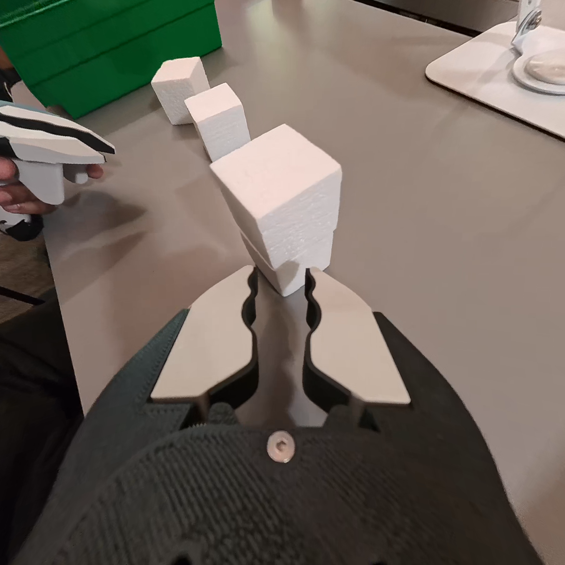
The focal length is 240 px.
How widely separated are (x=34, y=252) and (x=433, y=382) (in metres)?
1.805

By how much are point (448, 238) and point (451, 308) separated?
0.202 feet

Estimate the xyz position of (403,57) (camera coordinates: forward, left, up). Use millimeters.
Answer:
(316, -162, 300)

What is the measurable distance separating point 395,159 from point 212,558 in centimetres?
29.2

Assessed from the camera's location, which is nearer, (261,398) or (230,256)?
(261,398)

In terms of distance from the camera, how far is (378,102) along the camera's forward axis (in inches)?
11.11

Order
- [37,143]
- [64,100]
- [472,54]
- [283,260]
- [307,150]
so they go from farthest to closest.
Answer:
1. [64,100]
2. [472,54]
3. [37,143]
4. [283,260]
5. [307,150]

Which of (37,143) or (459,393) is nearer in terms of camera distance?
(459,393)

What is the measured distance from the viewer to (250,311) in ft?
0.340

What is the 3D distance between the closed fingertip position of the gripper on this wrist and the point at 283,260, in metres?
0.007

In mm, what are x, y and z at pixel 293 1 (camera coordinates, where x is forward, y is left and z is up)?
(442, -21, 524)

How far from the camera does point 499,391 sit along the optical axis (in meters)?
0.145

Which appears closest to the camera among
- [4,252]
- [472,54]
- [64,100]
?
[472,54]

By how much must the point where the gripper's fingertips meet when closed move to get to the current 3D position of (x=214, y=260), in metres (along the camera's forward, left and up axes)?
(0.070, 0.062, 0.013)

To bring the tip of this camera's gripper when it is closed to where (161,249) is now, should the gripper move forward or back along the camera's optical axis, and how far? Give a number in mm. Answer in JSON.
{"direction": "forward", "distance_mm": 84}

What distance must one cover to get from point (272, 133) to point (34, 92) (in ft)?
1.332

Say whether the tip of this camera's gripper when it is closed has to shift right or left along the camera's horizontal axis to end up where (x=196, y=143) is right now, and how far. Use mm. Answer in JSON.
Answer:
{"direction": "left", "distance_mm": 107}

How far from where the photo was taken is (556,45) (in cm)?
27.3

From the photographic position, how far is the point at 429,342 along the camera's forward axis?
6.40 inches

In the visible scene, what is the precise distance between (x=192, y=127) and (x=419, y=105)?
278 millimetres

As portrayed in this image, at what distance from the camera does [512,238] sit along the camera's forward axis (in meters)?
0.187

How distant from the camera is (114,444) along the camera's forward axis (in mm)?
54

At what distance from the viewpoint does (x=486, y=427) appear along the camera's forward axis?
0.139 m

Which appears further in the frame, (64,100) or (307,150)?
(64,100)

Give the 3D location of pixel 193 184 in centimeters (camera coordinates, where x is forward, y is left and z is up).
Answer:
(26.3, 9.9, 10.9)

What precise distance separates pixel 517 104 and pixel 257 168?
311 mm

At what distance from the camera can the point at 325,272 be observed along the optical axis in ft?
0.644
